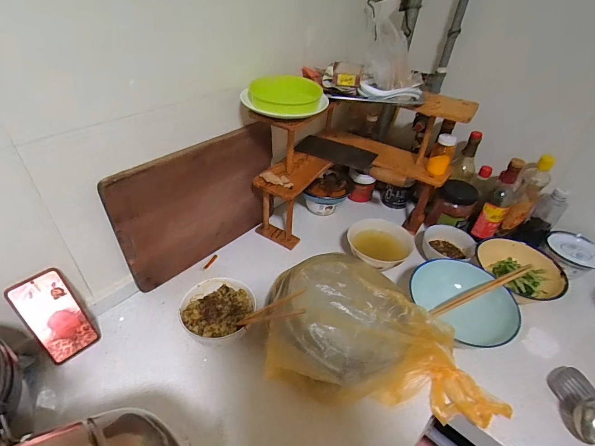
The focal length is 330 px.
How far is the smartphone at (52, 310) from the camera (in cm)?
59.9
